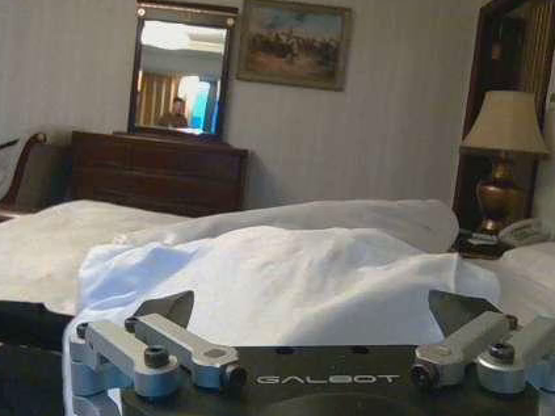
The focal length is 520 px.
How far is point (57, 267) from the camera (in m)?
1.04
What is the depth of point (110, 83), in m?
3.80
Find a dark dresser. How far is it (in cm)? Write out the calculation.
Position in the image: (164, 175)
Endpoints: (73, 164), (245, 183)
Span in pixels = √((245 − 73)² + (183 − 164)²) = 173 px
Actual span ≈ 112.0 cm
Depth = focal length × actual span / span in pixels = 520 × 112.0 / 173 = 336.6 cm
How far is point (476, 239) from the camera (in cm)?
231.1
